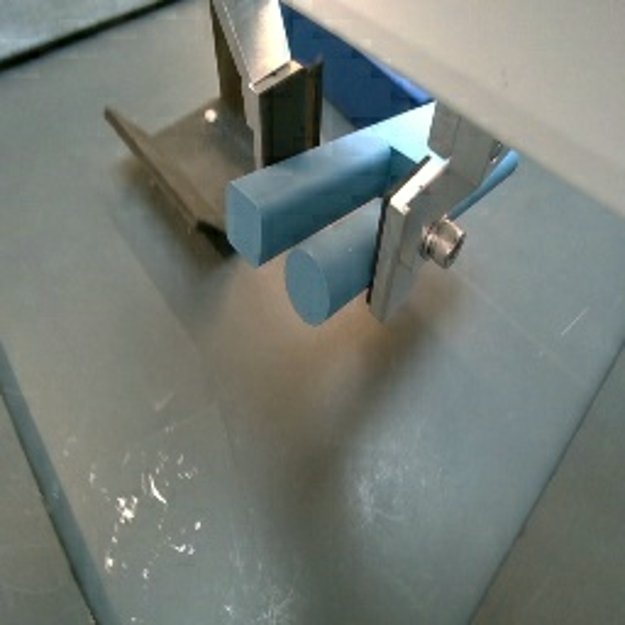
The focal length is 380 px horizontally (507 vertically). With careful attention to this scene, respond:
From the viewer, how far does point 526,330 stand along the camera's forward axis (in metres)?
0.24

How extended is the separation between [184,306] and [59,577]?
0.405 feet

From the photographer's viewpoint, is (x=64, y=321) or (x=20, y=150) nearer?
(x=64, y=321)

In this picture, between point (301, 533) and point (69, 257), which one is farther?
point (69, 257)

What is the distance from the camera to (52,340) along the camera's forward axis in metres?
0.23

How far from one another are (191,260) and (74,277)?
7.7 cm

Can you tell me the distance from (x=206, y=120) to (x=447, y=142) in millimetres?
262

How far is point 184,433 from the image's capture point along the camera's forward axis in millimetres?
205

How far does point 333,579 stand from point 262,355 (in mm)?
99

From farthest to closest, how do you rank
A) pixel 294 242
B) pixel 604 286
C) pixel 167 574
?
pixel 604 286 → pixel 167 574 → pixel 294 242

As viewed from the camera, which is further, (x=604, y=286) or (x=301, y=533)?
(x=604, y=286)

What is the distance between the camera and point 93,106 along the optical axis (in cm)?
34.1

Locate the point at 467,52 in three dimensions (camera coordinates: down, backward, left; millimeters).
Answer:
(-33, -62, -27)

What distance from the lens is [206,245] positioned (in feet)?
0.88

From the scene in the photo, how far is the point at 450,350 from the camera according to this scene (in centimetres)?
23.3

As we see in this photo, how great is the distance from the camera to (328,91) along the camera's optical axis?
0.35 meters

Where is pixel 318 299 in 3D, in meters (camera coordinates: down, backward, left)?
(-0.004, -0.127, -0.004)

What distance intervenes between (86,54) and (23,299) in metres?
0.24

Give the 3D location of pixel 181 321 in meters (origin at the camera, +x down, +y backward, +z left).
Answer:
(0.003, -0.238, 0.077)

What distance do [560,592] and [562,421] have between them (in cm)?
8.4

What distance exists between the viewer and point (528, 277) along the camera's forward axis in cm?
26.2

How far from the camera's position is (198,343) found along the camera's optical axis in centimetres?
23.1

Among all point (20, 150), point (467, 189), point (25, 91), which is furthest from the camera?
point (25, 91)
